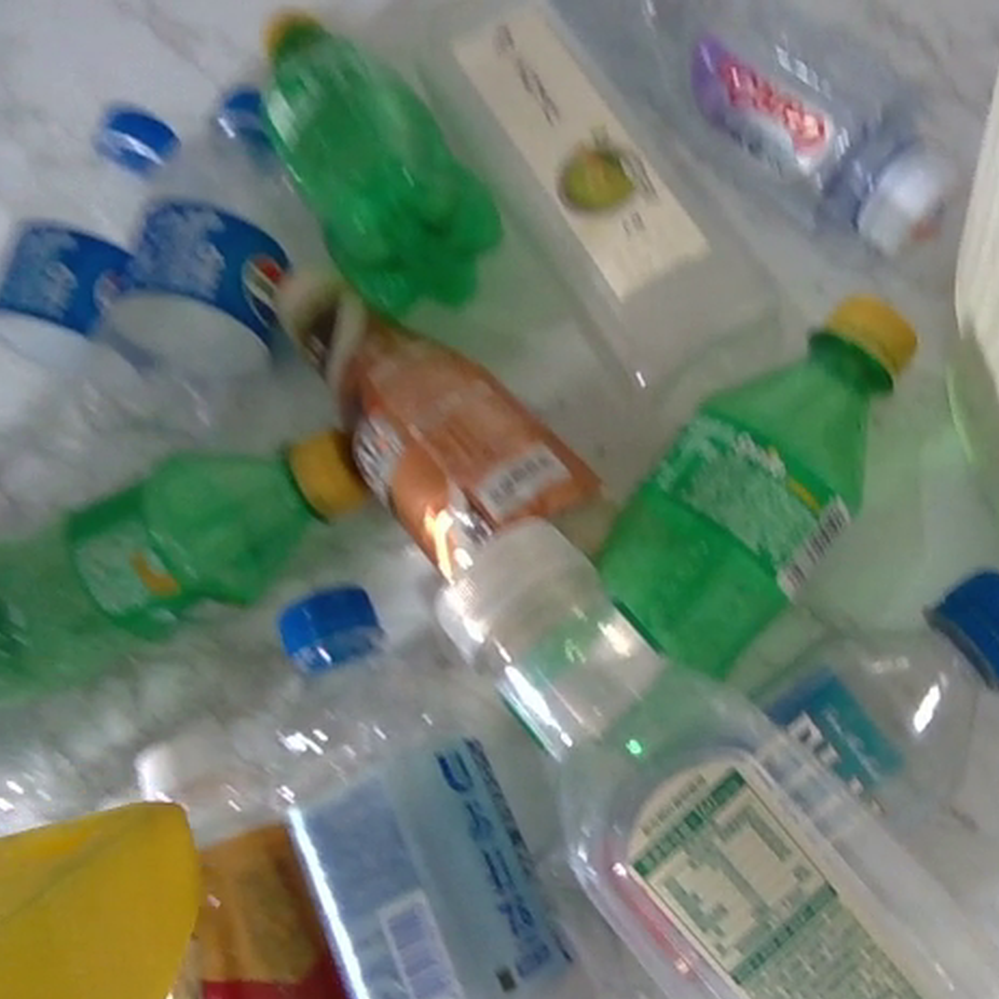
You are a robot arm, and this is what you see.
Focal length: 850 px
Input: From the camera's view, which way would the crushed green bottle at (411, 221) have to be slid to move it away from the gripper, right or left?
Output: left
Input: Rotating the image by a half turn, which half holds the green Sprite bottle at (730, 523), left or right?
Output: left
Input: Suppose the picture is drawn on a screen starting at its top row. Which shows up first, the crushed green bottle at (411, 221) or the green Sprite bottle at (730, 523)?
Output: the crushed green bottle
Input: If this image were projected onto a thin translucent screen, which side of the crushed green bottle at (411, 221) would the green Sprite bottle at (730, 523) seem to be on, right or left, to someone standing behind the screen?
Output: left
